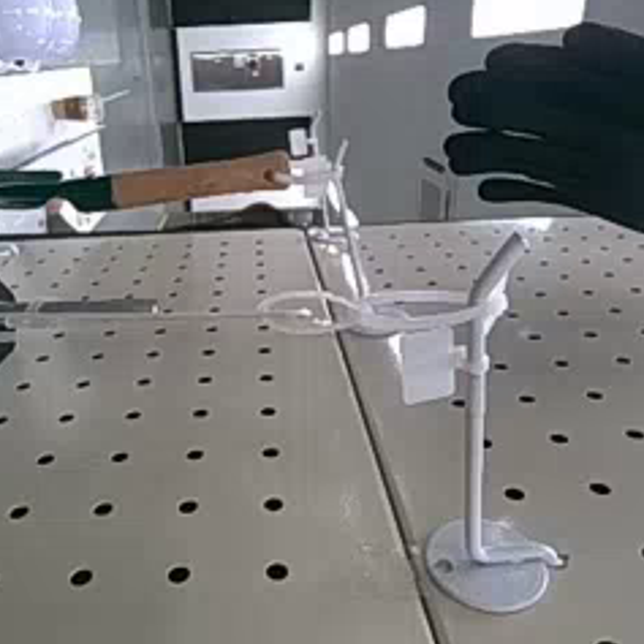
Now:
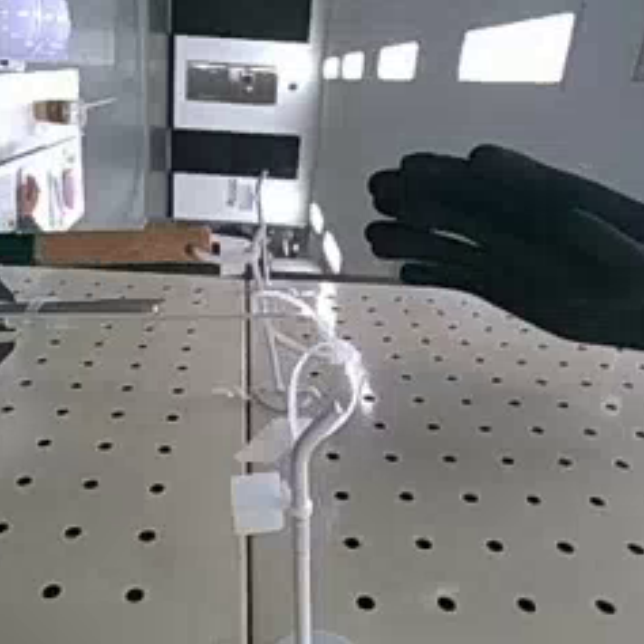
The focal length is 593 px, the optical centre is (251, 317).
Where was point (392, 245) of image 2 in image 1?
[473, 160]
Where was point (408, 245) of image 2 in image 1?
[492, 157]
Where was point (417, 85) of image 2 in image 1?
[427, 49]
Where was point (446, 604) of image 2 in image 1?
[600, 489]
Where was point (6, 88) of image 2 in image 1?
[24, 88]
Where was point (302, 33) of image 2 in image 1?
[304, 11]
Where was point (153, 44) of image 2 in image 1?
[156, 40]
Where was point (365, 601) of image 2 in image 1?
[513, 493]
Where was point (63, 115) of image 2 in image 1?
[81, 111]
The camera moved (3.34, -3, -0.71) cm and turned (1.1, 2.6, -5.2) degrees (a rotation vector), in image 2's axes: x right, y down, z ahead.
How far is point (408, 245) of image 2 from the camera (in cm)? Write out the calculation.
Match in image 1: (492, 157)
Lens distortion: small
With the camera's turn undone = (492, 157) rotated by (-1.1, -2.6, 5.2) degrees = (473, 193)
Disparity in x = 473 - 408 = 65 px
Pixels from centre = 473 - 251 = 222 px
Depth = (focal length * move right - pixels from centre * move ahead) / disparity = (593 * 3.34 - 222 * (-0.71)) / 65 = (1980.62 - (-157.62)) / 65 = 2138.24 / 65 = 32.9 cm
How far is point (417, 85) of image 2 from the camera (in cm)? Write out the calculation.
Match in image 1: (427, 49)
Lens distortion: small
With the camera's turn undone = (427, 49) rotated by (-1.1, -2.6, 5.2) degrees = (419, 81)
Disparity in y = 81 - 85 = -4 px, too small to triangulate
Estimated depth ~ 320.8 cm
